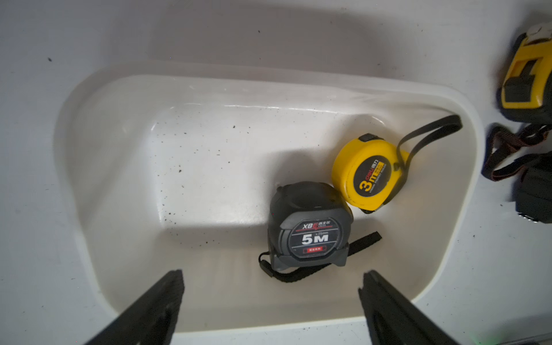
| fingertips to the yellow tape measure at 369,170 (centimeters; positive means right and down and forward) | (7.8, -1.5, 7.8) |
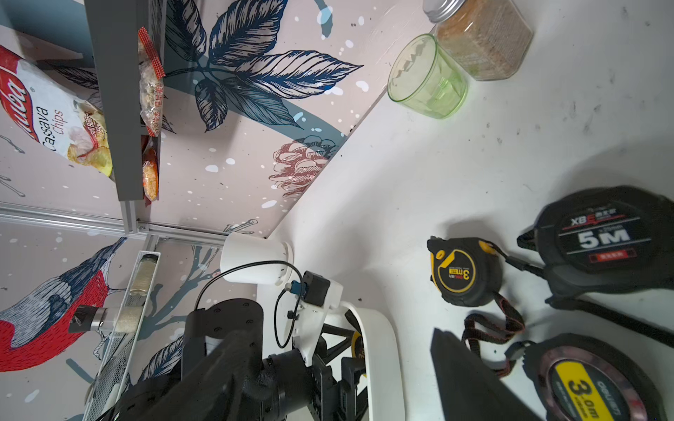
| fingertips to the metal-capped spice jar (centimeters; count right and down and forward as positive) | (13.1, -12.5, 19.9) |
